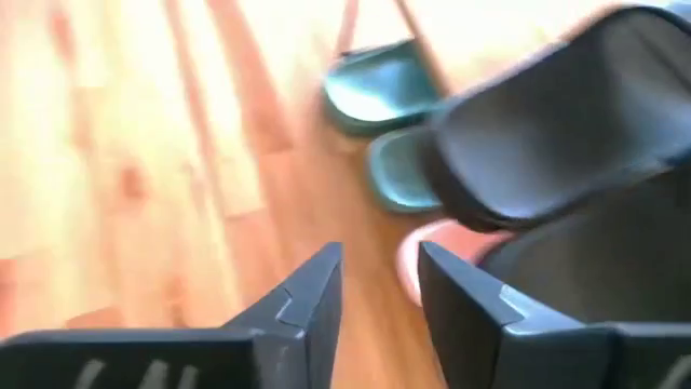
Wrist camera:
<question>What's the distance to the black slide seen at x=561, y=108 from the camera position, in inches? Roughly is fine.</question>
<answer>8 inches.</answer>
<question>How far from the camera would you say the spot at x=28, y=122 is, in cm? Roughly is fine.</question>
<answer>32 centimeters.</answer>
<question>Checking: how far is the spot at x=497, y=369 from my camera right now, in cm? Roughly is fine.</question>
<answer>6 centimeters.</answer>
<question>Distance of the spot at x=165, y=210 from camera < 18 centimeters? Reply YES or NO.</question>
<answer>NO.</answer>
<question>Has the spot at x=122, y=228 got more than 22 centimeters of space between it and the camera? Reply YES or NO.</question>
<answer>YES.</answer>
